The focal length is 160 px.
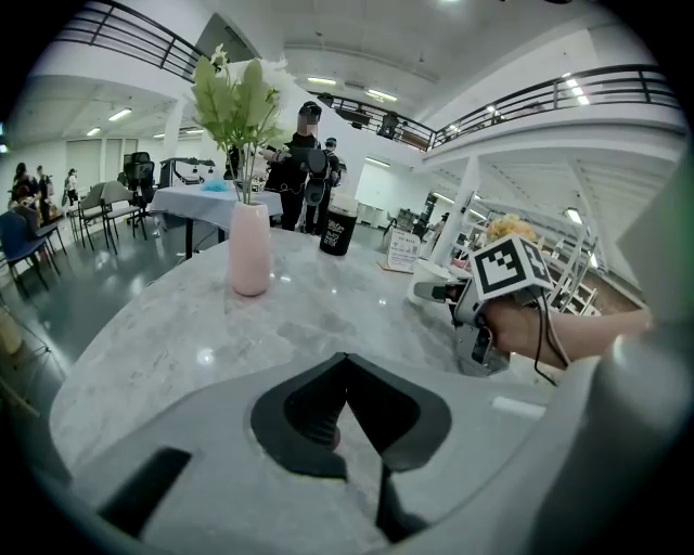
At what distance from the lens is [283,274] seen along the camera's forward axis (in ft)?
0.970

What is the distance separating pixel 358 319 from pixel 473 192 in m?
3.336

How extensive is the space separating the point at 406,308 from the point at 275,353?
0.810 ft

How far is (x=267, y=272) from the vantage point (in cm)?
22.3

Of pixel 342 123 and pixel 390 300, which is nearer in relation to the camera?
pixel 390 300

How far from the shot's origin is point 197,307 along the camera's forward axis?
0.168 metres

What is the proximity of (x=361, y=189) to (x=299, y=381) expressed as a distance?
553.3 cm

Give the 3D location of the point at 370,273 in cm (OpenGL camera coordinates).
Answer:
(5.8, 0.0, -40.6)

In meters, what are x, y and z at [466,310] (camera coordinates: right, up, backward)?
(0.151, -0.047, -0.178)

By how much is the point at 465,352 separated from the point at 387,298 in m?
0.173

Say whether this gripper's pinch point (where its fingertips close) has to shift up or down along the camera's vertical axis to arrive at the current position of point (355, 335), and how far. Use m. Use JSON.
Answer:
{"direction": "down", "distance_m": 0.031}

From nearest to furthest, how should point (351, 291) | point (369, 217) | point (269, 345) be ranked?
point (269, 345) → point (351, 291) → point (369, 217)

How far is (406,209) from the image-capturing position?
16.283 feet

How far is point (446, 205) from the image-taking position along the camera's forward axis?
4.553m

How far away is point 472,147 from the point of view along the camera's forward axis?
210.1 cm

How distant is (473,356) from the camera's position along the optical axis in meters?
0.174

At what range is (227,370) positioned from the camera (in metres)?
0.122

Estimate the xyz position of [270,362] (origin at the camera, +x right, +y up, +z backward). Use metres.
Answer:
(-0.078, -0.091, -0.147)

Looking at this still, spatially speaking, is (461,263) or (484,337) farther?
(461,263)

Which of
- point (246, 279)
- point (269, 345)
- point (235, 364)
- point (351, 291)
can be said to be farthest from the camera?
point (351, 291)

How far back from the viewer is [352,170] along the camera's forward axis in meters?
3.009

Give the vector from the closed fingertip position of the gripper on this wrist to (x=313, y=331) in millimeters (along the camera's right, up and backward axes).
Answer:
(-51, -21, -92)

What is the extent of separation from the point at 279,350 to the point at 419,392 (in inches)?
5.96

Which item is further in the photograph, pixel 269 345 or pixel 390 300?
pixel 390 300

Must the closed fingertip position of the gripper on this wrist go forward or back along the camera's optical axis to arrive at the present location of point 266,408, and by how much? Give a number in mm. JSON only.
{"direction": "back", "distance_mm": 62}

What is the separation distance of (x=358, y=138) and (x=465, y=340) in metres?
3.846

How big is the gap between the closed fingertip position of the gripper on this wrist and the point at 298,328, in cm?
11.4
